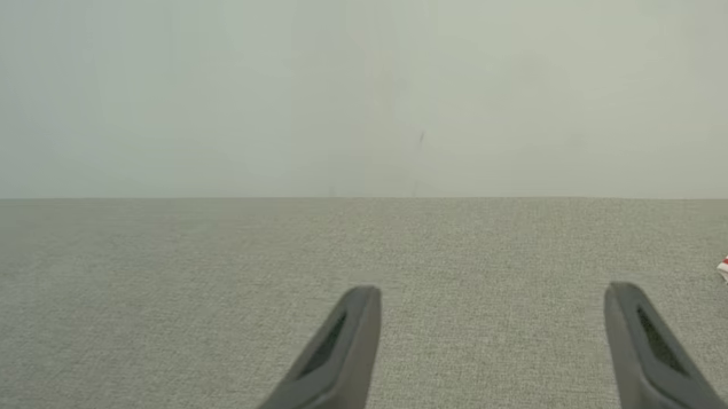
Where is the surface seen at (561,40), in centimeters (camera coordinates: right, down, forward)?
(20.8, -17.8, 58.3)

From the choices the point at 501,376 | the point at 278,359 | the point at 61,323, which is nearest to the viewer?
the point at 501,376

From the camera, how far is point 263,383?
0.304 m

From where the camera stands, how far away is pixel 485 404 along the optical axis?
0.856ft

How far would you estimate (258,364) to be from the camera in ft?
1.042

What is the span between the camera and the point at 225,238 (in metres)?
0.461

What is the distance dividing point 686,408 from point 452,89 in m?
0.595

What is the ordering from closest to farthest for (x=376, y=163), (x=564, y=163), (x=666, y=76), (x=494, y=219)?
(x=494, y=219) < (x=666, y=76) < (x=564, y=163) < (x=376, y=163)

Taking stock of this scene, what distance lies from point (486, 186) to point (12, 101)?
1.949 feet

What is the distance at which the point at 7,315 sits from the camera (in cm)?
40.2

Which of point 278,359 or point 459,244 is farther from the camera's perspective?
point 459,244

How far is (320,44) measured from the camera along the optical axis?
0.663 meters

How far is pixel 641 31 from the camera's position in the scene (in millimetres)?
554

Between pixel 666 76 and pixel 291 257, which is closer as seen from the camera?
pixel 291 257

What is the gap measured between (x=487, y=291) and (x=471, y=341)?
48 mm

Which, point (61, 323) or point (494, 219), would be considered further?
point (494, 219)

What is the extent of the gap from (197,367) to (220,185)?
0.477 meters

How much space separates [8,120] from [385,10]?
51.3cm

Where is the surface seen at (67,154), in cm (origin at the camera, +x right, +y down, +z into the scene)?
(-36.6, -6.2, 82.4)

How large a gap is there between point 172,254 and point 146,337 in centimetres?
10.1

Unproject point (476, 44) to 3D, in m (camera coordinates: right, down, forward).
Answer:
(0.121, -0.175, 0.612)

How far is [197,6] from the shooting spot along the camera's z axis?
685mm

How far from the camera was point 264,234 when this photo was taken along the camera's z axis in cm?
46.2
